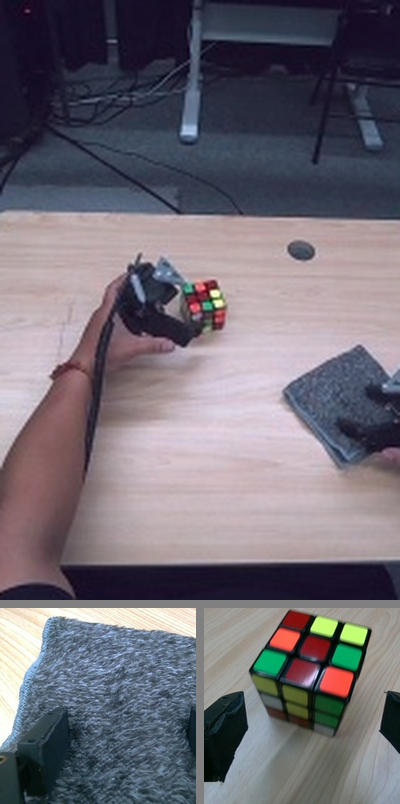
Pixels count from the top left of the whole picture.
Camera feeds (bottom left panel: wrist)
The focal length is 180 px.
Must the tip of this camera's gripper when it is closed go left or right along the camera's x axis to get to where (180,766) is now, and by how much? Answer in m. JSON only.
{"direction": "right", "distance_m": 0.021}

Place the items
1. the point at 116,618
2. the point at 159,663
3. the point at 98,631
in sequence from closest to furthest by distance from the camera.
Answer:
the point at 159,663 < the point at 98,631 < the point at 116,618

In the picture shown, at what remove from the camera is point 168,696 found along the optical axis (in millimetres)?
99

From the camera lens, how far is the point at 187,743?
0.287ft

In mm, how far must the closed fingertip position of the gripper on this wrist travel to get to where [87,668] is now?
41

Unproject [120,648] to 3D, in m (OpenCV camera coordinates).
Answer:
(0.017, -0.042, 0.128)

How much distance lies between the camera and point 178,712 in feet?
0.309

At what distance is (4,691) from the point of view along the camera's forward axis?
132 mm

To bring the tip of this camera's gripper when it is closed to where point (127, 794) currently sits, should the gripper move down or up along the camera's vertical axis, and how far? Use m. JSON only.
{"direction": "down", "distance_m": 0.034}

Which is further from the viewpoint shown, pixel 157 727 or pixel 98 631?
pixel 98 631

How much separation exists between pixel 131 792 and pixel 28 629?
157mm

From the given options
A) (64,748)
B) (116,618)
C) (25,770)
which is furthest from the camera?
(116,618)

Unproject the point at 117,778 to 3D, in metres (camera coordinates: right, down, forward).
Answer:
(0.009, 0.034, 0.083)

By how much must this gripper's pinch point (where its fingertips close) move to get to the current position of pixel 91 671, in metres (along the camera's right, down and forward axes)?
(-0.022, -0.029, 0.006)

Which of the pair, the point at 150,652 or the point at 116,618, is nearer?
the point at 150,652

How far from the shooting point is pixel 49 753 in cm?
7.1

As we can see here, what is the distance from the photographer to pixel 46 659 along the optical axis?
5.04 inches

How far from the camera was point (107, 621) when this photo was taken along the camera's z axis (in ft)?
0.531

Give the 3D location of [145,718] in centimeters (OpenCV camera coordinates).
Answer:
(2.6, 0.7, 9.4)

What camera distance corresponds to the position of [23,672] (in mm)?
136

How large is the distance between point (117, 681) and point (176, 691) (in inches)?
1.41

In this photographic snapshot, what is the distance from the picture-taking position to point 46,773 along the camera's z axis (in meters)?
0.068

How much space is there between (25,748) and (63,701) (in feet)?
0.145

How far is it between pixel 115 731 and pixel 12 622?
148 mm

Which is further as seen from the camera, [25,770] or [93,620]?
[93,620]

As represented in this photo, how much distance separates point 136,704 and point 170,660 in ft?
0.147
